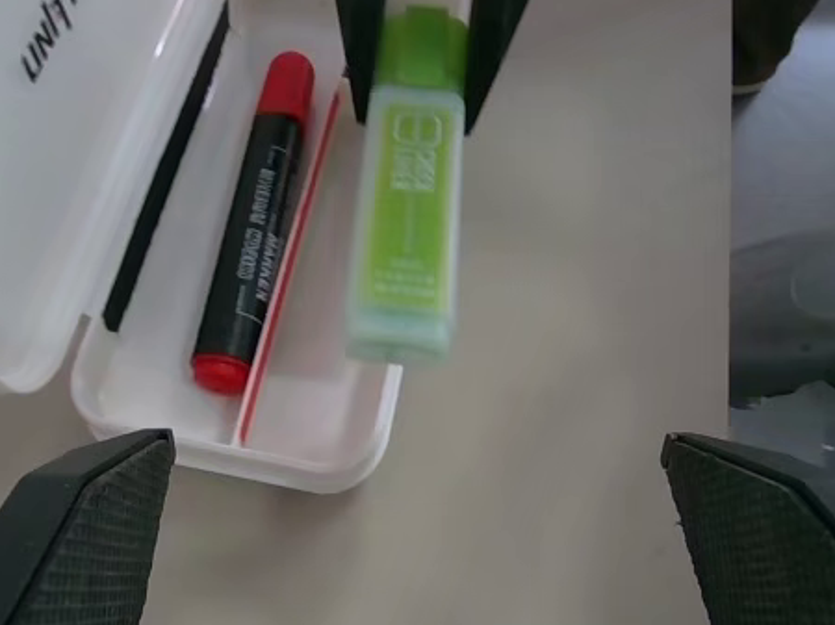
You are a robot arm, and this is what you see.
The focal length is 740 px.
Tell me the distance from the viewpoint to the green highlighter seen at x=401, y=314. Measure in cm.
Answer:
13.6 cm.
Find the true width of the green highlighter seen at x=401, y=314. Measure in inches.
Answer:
0.8 in.
